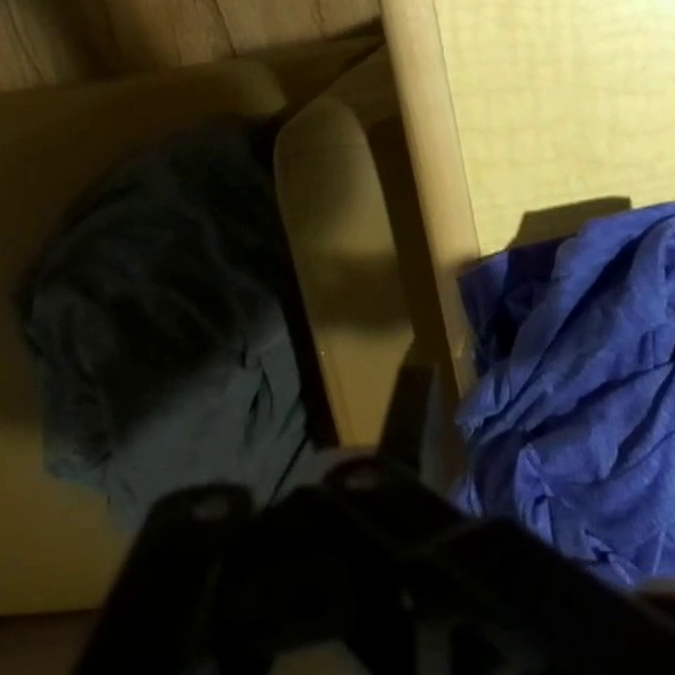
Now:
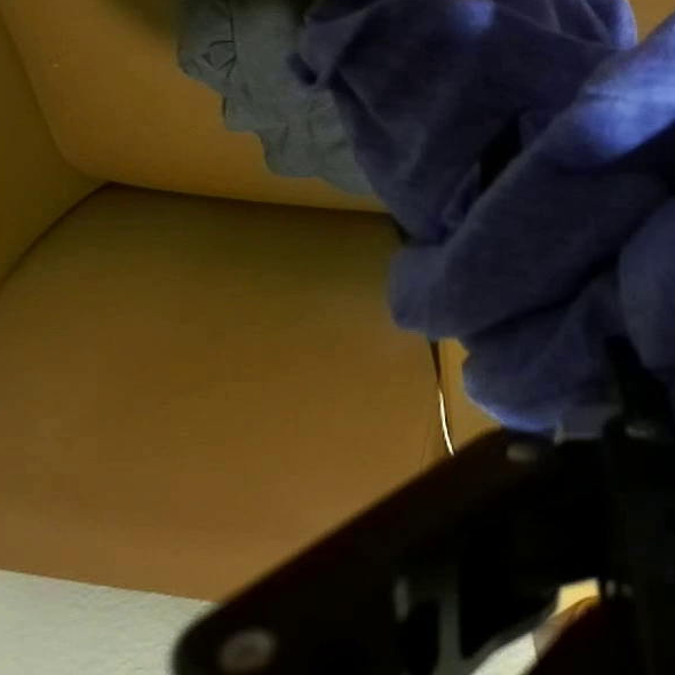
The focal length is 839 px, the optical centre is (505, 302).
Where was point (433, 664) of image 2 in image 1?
on the gripper
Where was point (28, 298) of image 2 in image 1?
out of view
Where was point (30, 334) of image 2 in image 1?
out of view
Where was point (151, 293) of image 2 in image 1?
out of view
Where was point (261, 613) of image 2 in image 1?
on the gripper
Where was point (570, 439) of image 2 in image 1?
on the gripper
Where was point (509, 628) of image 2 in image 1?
on the gripper
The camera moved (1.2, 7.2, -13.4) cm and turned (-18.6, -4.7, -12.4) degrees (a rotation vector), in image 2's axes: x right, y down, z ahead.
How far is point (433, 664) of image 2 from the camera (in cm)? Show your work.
In image 1: it moves with the camera, so can't triangulate
Estimated depth ~ 10.3 cm
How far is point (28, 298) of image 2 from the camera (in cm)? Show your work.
In image 1: out of view, so can't triangulate
Estimated depth ~ 100.6 cm
